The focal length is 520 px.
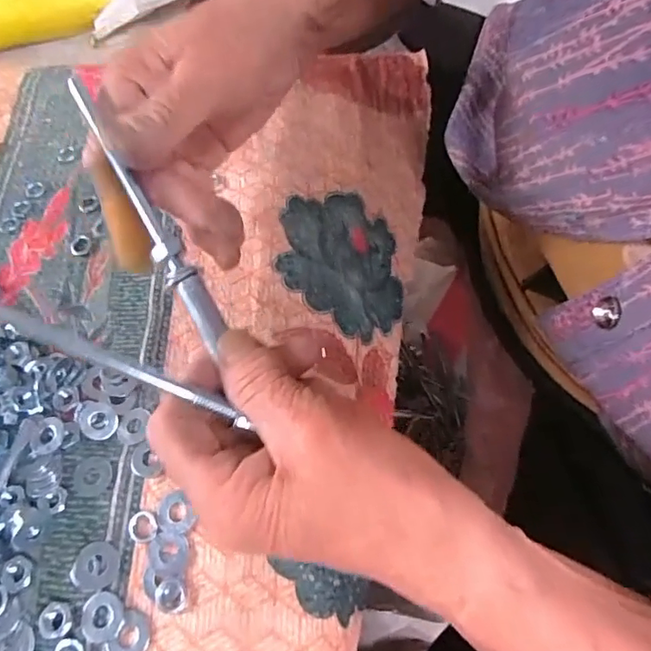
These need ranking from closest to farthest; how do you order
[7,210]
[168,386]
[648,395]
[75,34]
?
[168,386]
[648,395]
[7,210]
[75,34]

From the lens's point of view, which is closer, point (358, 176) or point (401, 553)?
point (401, 553)

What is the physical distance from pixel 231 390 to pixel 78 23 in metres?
1.362

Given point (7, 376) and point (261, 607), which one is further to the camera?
point (7, 376)

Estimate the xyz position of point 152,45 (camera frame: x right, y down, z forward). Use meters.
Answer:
(-0.075, -0.119, 0.213)

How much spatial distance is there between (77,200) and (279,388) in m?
0.215

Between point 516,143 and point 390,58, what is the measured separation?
0.164m

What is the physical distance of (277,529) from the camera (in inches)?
6.65

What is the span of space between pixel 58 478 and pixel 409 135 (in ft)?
1.002

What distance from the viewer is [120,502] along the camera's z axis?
23.3 centimetres

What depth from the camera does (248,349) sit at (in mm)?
199

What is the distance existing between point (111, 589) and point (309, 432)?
0.124 metres

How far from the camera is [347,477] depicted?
0.551ft

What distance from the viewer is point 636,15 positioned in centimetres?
20.3

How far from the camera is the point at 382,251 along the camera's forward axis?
32.9 centimetres

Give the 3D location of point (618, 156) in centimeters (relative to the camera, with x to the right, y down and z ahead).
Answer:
(11.3, -6.7, 22.3)

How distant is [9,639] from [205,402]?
0.439ft

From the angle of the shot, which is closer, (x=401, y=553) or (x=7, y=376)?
(x=401, y=553)

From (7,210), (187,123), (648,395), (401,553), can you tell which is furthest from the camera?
(7,210)

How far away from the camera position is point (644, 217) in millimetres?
231

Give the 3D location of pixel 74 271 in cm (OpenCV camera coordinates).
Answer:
(-14.9, -3.1, 29.1)

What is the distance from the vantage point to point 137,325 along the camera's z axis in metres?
0.278

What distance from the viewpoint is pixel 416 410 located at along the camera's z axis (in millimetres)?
544
